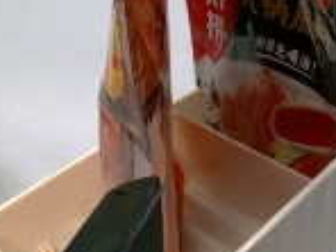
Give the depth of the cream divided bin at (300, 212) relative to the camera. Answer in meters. about 0.192 m
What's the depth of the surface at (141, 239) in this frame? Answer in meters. about 0.082 m
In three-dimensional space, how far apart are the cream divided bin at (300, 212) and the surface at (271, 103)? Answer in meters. about 0.073 m
